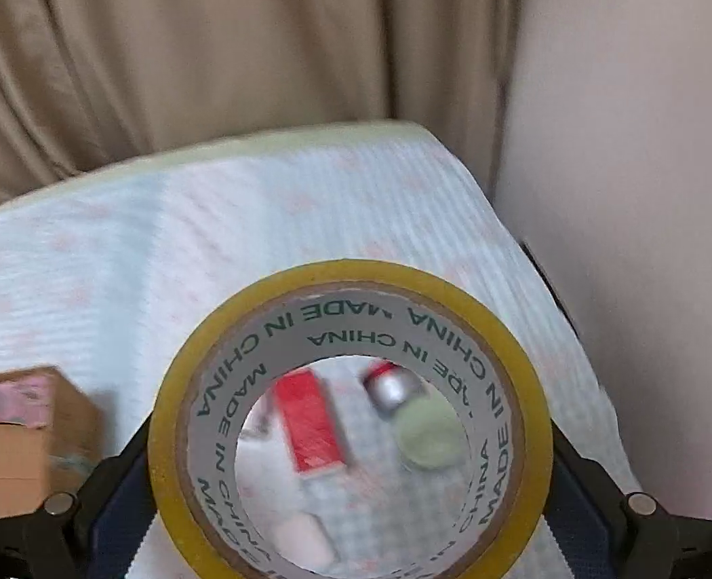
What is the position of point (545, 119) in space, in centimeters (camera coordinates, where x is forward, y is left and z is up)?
(63.3, -33.2, 29.7)

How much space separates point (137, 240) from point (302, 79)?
16.75 inches

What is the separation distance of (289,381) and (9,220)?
0.75 meters

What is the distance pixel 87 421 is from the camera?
0.36 m

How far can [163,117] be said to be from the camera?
0.71m

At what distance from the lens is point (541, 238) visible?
0.74 meters

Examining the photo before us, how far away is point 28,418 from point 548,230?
0.87m

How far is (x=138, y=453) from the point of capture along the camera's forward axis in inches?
3.21

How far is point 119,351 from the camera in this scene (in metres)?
0.46

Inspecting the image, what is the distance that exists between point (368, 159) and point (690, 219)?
0.52m

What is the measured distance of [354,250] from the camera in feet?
1.83

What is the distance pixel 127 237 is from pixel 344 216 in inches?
13.72

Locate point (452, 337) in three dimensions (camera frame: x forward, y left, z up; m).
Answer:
(0.101, -0.024, -0.012)

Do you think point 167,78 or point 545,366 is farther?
point 167,78

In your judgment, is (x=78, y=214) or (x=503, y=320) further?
(x=78, y=214)

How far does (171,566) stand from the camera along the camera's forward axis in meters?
0.30

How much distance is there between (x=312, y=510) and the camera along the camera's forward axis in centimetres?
34.5

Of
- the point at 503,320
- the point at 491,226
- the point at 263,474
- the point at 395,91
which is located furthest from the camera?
the point at 395,91

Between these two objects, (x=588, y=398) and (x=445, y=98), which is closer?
(x=588, y=398)

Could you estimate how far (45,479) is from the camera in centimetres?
25.9

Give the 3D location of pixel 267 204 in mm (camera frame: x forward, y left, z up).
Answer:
(628, 136, 131)

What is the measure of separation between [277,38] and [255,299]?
2.346 feet

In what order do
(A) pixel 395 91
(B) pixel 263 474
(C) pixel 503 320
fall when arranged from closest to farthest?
(B) pixel 263 474, (C) pixel 503 320, (A) pixel 395 91
